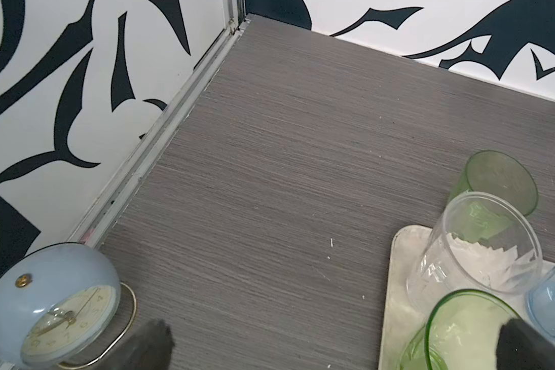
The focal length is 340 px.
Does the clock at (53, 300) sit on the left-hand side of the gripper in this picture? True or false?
True.
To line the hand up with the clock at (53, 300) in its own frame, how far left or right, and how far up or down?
It's 20.7 centimetres left and 12.3 centimetres down.
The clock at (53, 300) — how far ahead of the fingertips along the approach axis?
Around 11.7 centimetres forward.
